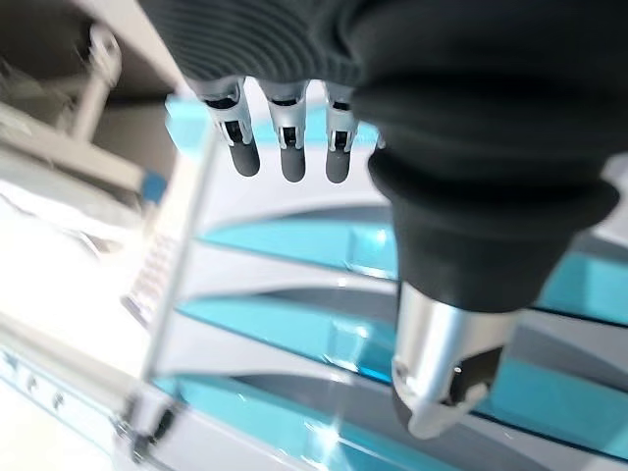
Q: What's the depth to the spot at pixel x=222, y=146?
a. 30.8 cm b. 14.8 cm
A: a.
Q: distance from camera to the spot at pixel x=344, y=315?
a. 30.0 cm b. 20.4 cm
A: b.
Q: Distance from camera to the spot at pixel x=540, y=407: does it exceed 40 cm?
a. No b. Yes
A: a.
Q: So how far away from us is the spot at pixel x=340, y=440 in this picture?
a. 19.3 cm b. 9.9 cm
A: a.
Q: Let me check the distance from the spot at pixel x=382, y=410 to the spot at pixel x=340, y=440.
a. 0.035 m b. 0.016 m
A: a.
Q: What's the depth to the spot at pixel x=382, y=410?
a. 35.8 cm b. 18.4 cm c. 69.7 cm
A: b.
